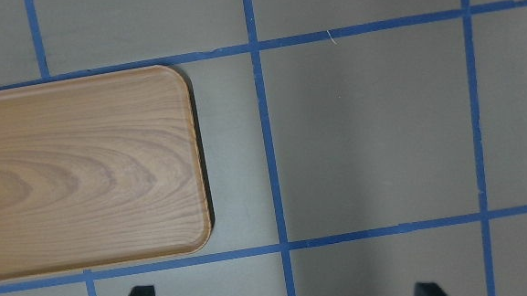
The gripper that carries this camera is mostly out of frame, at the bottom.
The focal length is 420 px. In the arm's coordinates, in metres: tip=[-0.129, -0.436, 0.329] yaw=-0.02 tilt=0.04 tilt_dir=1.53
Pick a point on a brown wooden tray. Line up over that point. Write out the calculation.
Brown wooden tray: pixel (79, 173)
Spot straight below the gripper: (261, 169)
Error right in the picture ≈ -0.216 m
Error up in the picture ≈ 0.002 m
Picture right, in the arm's axes = (cos(yaw), sin(yaw)) = (cos(-0.02), sin(-0.02)) = (1.000, -0.020)
Picture up, in the arm's axes = (-sin(yaw), cos(yaw)) = (0.020, 1.000)
Move = error right × picture right + error up × picture up = -0.216 × (1.000, -0.020) + 0.002 × (0.020, 1.000) = (-0.216, 0.006) m
New position = tip + move = (-0.129, -0.436) + (-0.216, 0.006) = (-0.345, -0.430) m
Distance to move = √((-0.216)² + 0.006²) = 0.216 m
Already lined up (within 0.02 m)? 0.216 ≥ 0.02, so no
